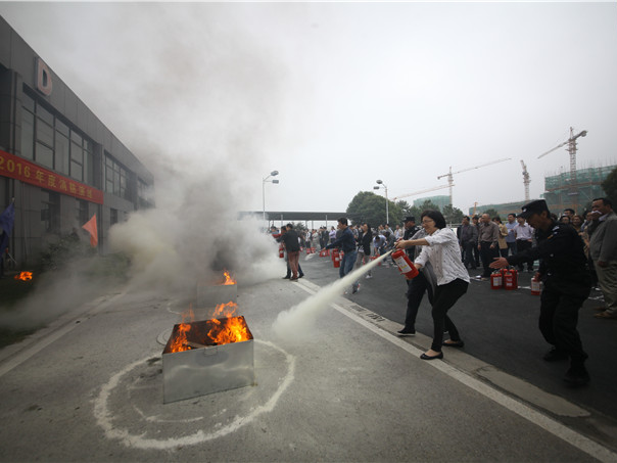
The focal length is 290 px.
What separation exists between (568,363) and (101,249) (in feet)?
68.3

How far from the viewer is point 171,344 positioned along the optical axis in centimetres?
271

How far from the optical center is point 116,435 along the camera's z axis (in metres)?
2.03

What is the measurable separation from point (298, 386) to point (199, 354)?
0.98m

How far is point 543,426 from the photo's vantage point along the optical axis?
2.13 metres

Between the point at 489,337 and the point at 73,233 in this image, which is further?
the point at 73,233

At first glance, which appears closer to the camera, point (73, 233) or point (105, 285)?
point (105, 285)

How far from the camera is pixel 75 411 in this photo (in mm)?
2313

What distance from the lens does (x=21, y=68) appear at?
11.1 m

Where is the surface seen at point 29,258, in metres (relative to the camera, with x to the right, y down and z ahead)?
(-11.22, 1.07, 11.01)

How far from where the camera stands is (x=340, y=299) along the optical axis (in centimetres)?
620

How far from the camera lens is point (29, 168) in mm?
11257

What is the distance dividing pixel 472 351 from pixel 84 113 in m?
20.6

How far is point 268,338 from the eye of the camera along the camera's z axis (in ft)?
12.9

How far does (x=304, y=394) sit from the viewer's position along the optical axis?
257 cm

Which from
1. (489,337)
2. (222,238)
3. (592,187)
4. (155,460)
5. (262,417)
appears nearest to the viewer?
(155,460)

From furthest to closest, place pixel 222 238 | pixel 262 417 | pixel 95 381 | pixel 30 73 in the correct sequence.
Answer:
pixel 30 73 → pixel 222 238 → pixel 95 381 → pixel 262 417

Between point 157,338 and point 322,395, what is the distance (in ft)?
8.47

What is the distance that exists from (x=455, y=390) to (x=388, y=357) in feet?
2.71

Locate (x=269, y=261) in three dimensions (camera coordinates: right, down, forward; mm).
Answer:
(-1462, 1084, 10373)

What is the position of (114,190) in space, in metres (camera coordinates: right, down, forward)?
(-13.51, -2.84, 19.34)

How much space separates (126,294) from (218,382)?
5.68m

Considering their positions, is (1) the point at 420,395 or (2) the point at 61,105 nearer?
(1) the point at 420,395
